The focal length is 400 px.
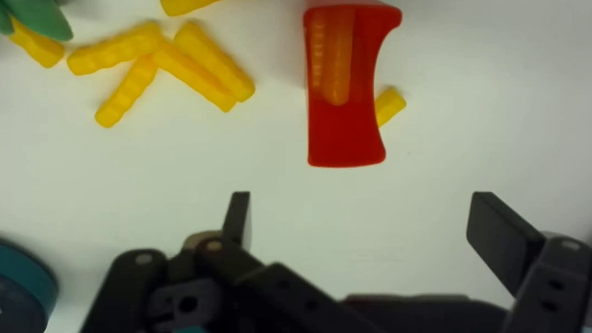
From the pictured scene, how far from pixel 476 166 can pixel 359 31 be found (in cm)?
16.6

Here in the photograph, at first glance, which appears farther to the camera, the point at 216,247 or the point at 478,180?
the point at 478,180

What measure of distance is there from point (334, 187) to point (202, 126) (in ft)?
0.34

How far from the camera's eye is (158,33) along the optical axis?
210 millimetres

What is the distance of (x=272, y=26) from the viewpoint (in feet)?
0.72

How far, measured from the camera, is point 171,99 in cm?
24.0

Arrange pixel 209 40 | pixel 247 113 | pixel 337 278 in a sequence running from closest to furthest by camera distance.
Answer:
pixel 209 40 < pixel 247 113 < pixel 337 278

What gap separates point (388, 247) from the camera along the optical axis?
1.090ft

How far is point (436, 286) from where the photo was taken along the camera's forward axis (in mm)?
366

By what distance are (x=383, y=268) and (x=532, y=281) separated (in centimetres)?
26.0

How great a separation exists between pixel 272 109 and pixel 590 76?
0.19 meters

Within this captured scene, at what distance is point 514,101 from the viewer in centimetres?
25.8

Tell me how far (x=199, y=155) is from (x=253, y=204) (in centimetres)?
5.6

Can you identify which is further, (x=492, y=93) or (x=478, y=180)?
(x=478, y=180)

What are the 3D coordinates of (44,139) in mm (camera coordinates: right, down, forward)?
(-160, -17, 250)

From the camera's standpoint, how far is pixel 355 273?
13.76 inches

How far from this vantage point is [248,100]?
0.802 feet

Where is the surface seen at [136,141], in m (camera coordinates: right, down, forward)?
(-0.103, -0.016, 0.256)

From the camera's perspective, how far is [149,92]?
0.24 metres

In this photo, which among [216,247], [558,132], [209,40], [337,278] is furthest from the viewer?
[337,278]

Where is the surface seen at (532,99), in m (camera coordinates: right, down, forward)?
(0.147, -0.042, 0.258)

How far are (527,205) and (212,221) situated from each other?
9.36 inches
